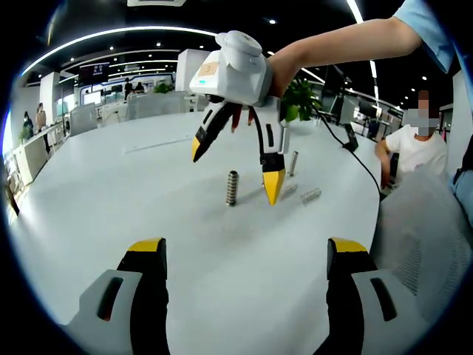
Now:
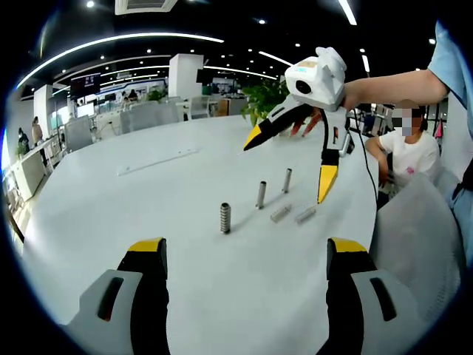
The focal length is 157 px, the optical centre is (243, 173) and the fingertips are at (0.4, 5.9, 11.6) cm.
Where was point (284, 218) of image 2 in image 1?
[290, 196]
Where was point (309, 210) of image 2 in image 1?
[315, 191]
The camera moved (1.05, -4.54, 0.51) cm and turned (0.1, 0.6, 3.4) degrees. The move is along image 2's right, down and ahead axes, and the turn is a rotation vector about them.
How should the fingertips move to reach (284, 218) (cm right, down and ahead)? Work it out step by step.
In image 1: (290, 196)
Lens distortion: small
With the camera's turn undone = (290, 196) rotated by (-0.1, -0.6, -3.4) degrees = (290, 193)
Shift in y = 193 − 218 = -25 px
Pixels from centre = 193 − 173 = 20 px
Depth = (focal length × move down − pixels from centre × move ahead) ÷ shift = (157 × (-4.54) − 20 × 0.51) ÷ (-25) = (-712.78 − 10.2) ÷ (-25) = -722.98 ÷ (-25) = 28.9 cm
Right of the camera ≈ 7.8 cm
Down from the camera ≈ 8.8 cm
From the fingertips = (right, down, depth) − fingertips = (7.8, 8.8, 28.9) − (0.4, 5.9, 11.6) = (7.4, 2.9, 17.3) cm
Between the fingers? no
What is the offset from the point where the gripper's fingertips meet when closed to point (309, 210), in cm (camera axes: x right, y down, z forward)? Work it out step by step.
In image 1: (315, 191)
Lens distortion: too large to triangulate
Depth ≈ 28.5 cm
Right of the camera ≈ 12.9 cm
Down from the camera ≈ 7.3 cm
From the fingertips = (right, down, depth) − fingertips = (12.9, 7.3, 28.5) − (0.4, 5.9, 11.6) = (12.5, 1.4, 16.9) cm
Between the fingers? no
